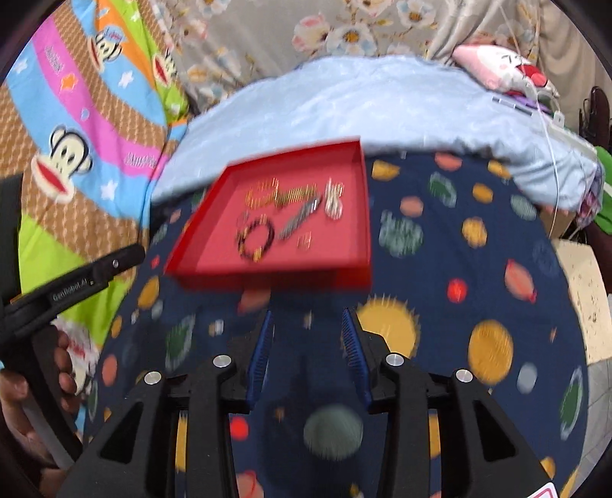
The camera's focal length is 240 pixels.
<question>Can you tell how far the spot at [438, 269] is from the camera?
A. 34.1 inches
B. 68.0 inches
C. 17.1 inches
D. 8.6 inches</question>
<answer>D</answer>
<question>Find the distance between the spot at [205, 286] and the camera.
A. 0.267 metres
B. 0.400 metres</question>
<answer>A</answer>
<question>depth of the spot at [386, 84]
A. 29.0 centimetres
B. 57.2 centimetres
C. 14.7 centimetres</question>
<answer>B</answer>
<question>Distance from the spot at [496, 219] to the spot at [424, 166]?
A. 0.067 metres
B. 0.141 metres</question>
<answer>B</answer>
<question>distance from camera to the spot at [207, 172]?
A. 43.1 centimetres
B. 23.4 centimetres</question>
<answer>A</answer>
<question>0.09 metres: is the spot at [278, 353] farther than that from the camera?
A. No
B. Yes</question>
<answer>B</answer>
